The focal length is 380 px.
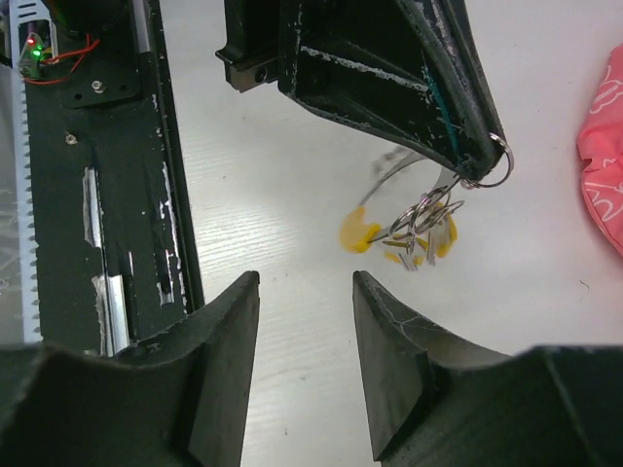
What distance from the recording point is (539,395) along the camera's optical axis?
0.117ft

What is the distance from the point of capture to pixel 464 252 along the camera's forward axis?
1.033 ft

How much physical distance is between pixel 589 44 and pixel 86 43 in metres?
0.48

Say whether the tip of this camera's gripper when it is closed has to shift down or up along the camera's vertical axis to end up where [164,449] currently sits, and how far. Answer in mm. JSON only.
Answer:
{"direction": "down", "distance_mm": 17}

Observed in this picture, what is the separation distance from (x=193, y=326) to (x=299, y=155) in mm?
261

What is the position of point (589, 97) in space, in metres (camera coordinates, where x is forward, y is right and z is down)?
(0.351, 0.259, -0.128)

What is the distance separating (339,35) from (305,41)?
13 mm

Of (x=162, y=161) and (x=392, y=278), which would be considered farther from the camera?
(x=162, y=161)

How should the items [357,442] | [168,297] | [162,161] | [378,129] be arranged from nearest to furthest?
1. [378,129]
2. [357,442]
3. [168,297]
4. [162,161]

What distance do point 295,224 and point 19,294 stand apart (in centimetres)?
22.8

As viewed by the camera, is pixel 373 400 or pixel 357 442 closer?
pixel 373 400

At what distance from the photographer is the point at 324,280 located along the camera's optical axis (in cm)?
30.9

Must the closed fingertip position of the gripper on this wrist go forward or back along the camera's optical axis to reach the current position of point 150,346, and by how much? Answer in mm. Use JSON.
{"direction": "back", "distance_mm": 74}

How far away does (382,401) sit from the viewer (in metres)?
0.09

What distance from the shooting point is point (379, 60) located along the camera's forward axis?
132mm

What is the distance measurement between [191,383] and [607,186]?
36.6 cm

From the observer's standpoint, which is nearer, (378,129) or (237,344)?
(237,344)

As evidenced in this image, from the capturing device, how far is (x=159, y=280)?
1.005 feet

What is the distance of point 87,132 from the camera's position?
1.095 feet

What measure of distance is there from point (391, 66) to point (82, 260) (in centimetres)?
28.9

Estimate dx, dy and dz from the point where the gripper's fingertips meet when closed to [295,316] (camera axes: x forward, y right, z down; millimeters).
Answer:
(152, -11, 48)

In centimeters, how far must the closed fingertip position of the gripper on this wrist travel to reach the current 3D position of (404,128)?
6.7

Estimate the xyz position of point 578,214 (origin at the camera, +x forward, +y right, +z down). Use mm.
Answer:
(323, 230, -17)

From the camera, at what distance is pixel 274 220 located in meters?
0.32

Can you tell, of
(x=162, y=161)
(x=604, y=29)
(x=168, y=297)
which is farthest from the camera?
(x=604, y=29)

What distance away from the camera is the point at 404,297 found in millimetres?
306

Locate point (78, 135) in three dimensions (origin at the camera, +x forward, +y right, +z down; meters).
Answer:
(0.333, -0.206, -0.088)
